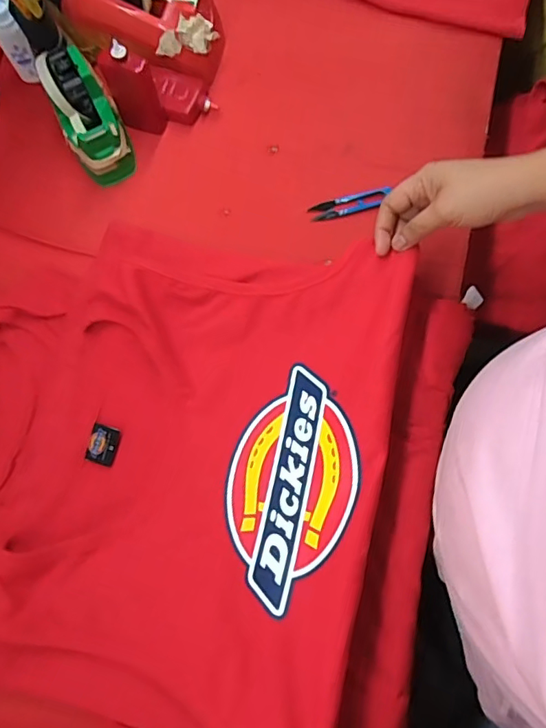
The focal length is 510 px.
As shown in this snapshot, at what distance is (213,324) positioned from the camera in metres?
0.560

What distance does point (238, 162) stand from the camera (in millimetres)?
642

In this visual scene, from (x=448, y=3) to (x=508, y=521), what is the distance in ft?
2.292

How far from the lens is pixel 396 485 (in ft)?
1.715

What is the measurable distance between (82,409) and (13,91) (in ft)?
1.475

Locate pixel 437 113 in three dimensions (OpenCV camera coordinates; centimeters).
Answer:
(21.0, -32.0, 64.5)

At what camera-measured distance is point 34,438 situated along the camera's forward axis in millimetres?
560

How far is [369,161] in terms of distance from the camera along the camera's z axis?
25.04 inches

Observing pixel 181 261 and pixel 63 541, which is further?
pixel 181 261

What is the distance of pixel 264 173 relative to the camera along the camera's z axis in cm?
64.3

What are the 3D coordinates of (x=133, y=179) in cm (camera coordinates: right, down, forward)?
(-17.7, -23.4, 64.3)

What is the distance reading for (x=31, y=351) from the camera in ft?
1.915

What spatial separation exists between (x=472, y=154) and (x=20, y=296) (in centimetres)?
57.6

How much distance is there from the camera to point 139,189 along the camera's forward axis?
638 millimetres

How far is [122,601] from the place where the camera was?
495mm

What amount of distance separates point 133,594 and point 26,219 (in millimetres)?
464

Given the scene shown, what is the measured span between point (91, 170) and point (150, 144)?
8.7 cm

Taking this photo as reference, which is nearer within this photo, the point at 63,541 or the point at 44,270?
the point at 63,541

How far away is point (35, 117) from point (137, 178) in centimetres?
17.0

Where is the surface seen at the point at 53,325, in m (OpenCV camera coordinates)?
(-0.252, -0.045, 0.581)

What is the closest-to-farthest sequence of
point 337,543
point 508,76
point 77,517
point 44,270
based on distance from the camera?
point 337,543 < point 77,517 < point 44,270 < point 508,76

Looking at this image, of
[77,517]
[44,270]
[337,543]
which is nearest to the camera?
[337,543]

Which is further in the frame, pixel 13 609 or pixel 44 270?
pixel 44 270
